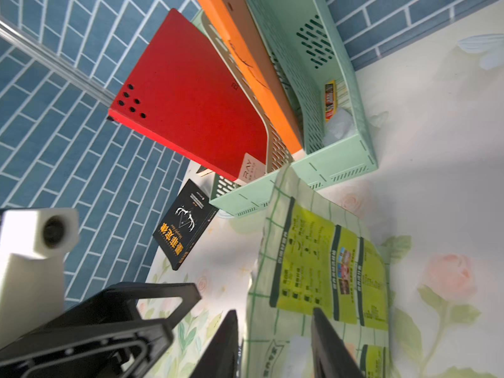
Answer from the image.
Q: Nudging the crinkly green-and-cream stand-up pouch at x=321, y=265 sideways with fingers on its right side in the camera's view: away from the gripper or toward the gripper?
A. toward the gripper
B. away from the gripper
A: A
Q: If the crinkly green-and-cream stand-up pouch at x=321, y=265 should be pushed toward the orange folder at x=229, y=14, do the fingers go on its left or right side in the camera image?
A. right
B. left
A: A
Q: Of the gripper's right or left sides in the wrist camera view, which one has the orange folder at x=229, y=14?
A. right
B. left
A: B
